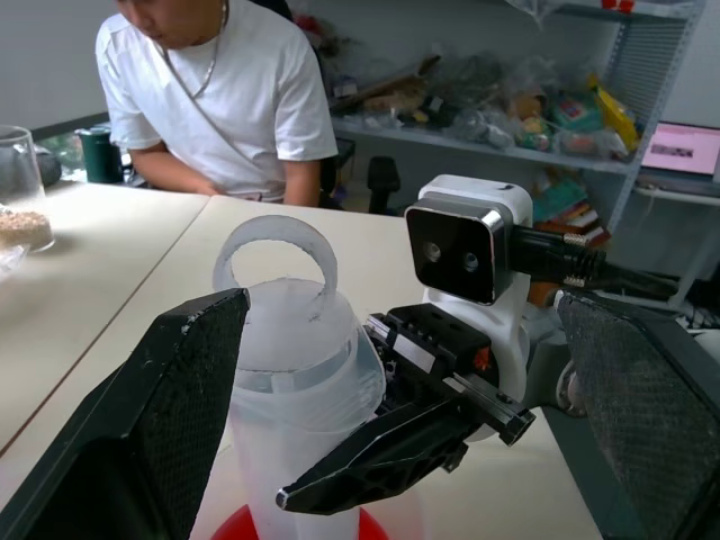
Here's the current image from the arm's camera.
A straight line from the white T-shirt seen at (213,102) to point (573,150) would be 42.4 inches long.
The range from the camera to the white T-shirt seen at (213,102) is 33.7 inches.
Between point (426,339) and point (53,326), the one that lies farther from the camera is point (53,326).
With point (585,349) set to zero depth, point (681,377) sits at -0.9 inches.
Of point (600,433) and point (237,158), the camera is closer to point (600,433).
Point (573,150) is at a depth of 54.1 inches.
